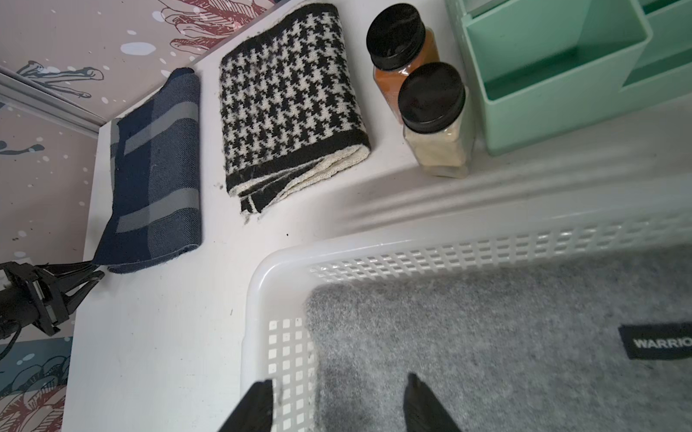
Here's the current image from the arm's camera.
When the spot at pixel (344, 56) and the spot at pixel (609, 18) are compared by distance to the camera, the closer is the spot at pixel (609, 18).
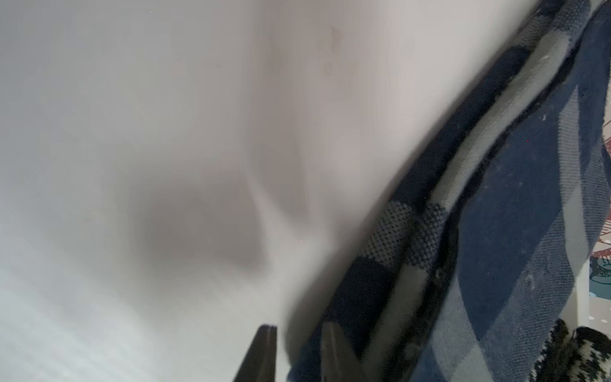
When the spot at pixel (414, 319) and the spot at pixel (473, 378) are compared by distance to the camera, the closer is the spot at pixel (414, 319).
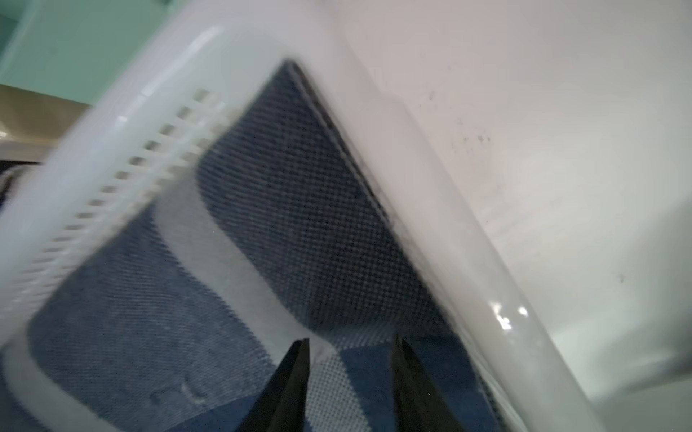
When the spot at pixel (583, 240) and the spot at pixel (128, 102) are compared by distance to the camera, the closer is the spot at pixel (128, 102).
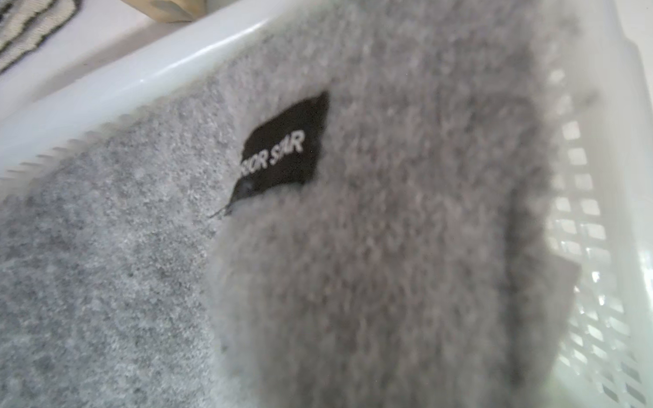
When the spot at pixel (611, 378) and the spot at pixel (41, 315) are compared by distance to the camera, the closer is the spot at pixel (611, 378).
